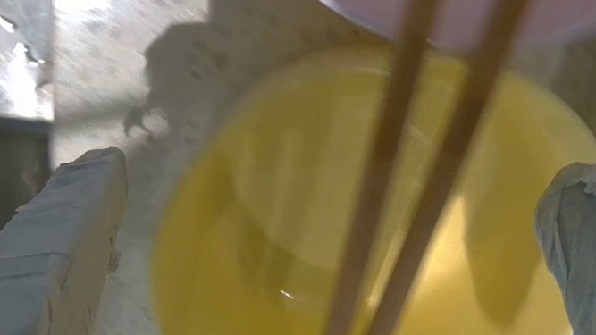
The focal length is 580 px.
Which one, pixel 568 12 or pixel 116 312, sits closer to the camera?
pixel 568 12

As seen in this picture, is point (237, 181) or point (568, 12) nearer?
point (568, 12)

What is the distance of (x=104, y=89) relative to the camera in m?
0.165

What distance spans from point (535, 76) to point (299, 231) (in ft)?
0.285

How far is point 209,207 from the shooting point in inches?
6.74

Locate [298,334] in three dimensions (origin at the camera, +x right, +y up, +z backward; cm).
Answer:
(0.0, -5.6, -19.0)

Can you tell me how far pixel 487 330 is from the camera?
168mm

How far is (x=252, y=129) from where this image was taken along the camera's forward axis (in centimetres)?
16.8

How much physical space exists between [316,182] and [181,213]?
43mm

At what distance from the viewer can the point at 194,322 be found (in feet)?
0.563

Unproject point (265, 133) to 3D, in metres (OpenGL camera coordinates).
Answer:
(-0.009, 0.010, -0.169)

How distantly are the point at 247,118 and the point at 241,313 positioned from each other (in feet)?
0.211

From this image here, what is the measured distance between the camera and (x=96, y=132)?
0.170m

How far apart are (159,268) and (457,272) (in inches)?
3.59

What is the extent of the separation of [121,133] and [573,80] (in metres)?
0.137

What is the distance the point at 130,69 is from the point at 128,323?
0.095 m

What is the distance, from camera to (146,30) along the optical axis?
159mm

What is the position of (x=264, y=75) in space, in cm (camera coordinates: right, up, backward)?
(-1.0, 2.6, -16.7)

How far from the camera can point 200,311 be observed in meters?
0.174

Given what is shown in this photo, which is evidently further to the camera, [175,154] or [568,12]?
[175,154]

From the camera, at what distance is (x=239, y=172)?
0.574 ft
